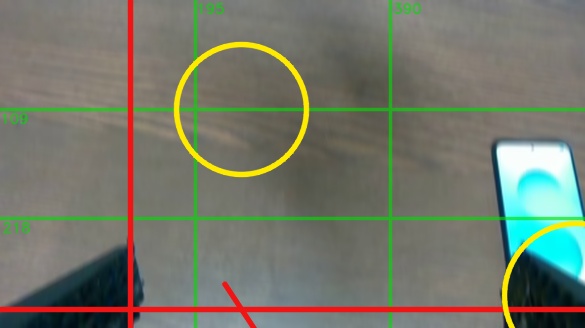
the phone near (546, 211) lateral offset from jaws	right 0.20m
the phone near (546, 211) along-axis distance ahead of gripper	0.23m
